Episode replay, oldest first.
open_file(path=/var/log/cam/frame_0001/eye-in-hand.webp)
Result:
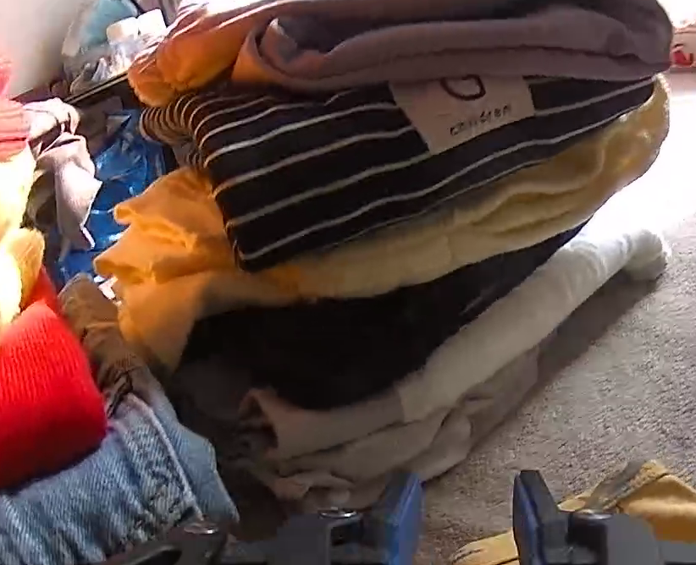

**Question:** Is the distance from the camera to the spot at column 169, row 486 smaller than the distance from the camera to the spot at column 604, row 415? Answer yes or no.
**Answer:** Yes.

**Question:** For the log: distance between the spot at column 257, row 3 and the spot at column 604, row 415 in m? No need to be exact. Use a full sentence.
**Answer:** Measured in 3D, the distance from the spot at column 257, row 3 to the spot at column 604, row 415 is 0.22 m.

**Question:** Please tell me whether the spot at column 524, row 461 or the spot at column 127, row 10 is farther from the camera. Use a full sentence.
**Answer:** Of the spot at column 524, row 461 and the spot at column 127, row 10, the one sitting further away is the spot at column 127, row 10.

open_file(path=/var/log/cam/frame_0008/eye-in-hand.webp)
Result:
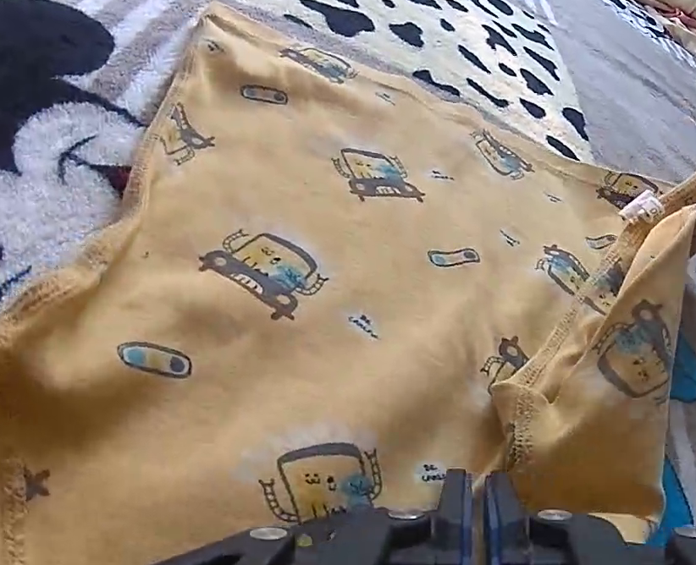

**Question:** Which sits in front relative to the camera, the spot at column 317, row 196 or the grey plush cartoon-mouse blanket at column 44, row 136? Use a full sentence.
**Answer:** Of the spot at column 317, row 196 and the grey plush cartoon-mouse blanket at column 44, row 136, the shallower in depth is the grey plush cartoon-mouse blanket at column 44, row 136.

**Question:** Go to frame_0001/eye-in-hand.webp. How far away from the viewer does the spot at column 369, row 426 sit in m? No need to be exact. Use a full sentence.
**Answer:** The spot at column 369, row 426 has a depth from the camera of 0.23 m.

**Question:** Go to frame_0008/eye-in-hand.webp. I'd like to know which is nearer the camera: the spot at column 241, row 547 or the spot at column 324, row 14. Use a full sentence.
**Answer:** In the depth comparison of the spot at column 241, row 547 and the spot at column 324, row 14, the closer one is the spot at column 241, row 547.

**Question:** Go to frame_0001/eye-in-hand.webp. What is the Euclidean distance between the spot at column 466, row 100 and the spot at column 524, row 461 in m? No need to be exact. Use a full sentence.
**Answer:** A string stretched from the spot at column 466, row 100 to the spot at column 524, row 461 would measure 0.14 m.

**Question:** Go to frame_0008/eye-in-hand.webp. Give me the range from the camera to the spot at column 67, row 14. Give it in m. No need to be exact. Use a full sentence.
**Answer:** The z-distance from the camera to the spot at column 67, row 14 is 0.23 m.

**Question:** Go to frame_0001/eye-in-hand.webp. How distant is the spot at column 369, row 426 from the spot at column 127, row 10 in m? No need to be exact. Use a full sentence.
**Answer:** The vector from the spot at column 127, row 10 to the spot at column 369, row 426 has a length of 1.44 m.

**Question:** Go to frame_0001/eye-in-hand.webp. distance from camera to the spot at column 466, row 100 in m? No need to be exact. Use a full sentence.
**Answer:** The z-distance from the camera to the spot at column 466, row 100 is 0.22 m.

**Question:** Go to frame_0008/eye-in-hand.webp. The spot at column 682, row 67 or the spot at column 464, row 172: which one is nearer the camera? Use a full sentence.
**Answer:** Between the spot at column 682, row 67 and the spot at column 464, row 172, the one that comes first in depth is the spot at column 464, row 172.

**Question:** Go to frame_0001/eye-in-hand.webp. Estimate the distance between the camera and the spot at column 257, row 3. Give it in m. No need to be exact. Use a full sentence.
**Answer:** Along the camera's viewing axis, the spot at column 257, row 3 is 0.23 m out.

